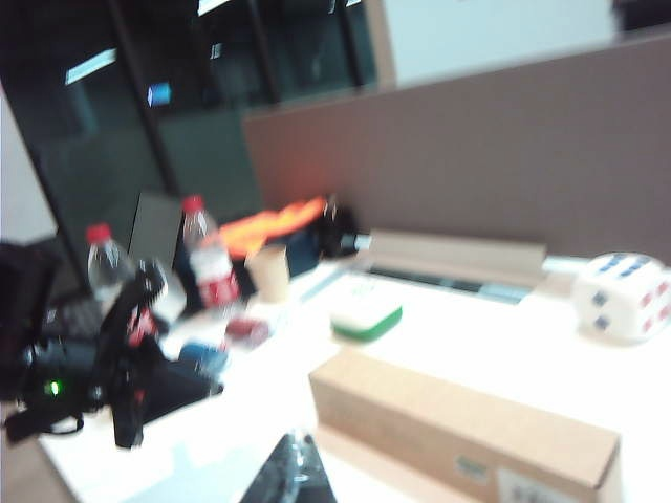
**Question:** What's the straight-line gap from fingertip to the brown cardboard box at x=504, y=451?
**Answer:** 31.7 centimetres.

